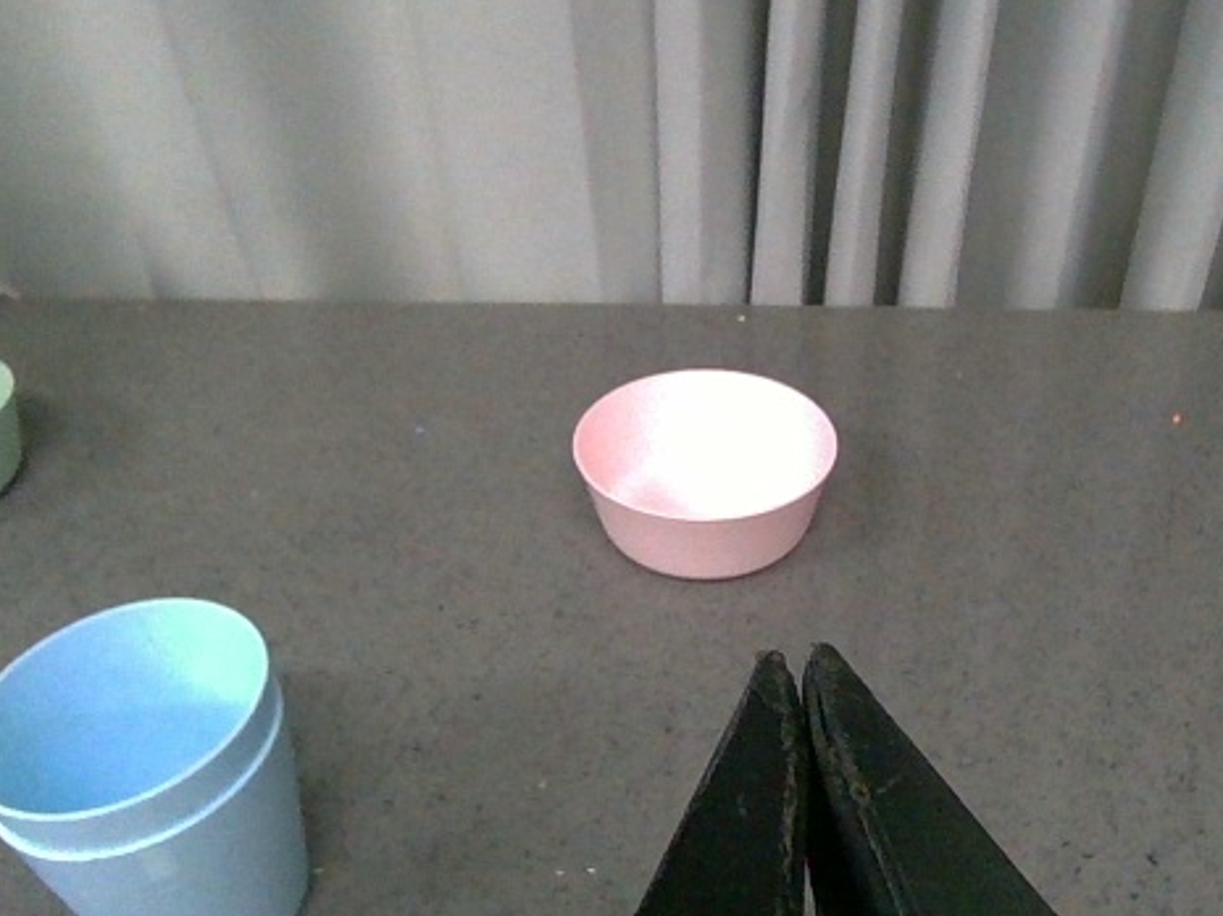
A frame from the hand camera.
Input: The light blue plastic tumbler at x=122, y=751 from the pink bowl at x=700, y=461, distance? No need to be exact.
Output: 29 cm or so.
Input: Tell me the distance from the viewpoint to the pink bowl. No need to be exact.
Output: Roughly 53 cm from the viewpoint.
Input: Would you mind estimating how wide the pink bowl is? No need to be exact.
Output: Probably around 11 cm.
